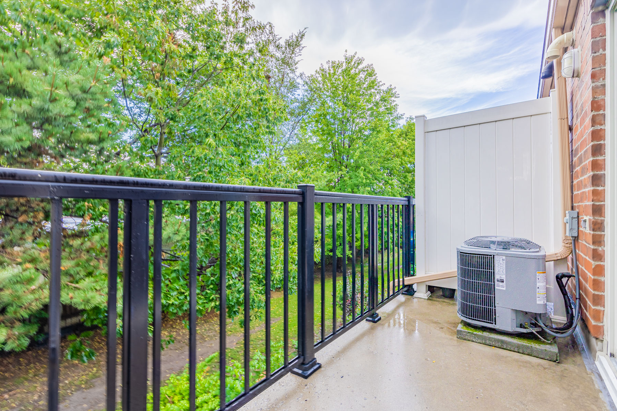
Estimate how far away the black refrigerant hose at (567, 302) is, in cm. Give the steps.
Endpoints: (567, 272), (561, 333)
Actual size ~ 38.8 cm
Size in pixels = sqrt((567 - 561)**2 + (333 - 272)**2) = 61 px
Focal length ~ 280 px
Depth = focal length * actual size / size in pixels = 280 * 38.8 / 61 = 178.1 cm
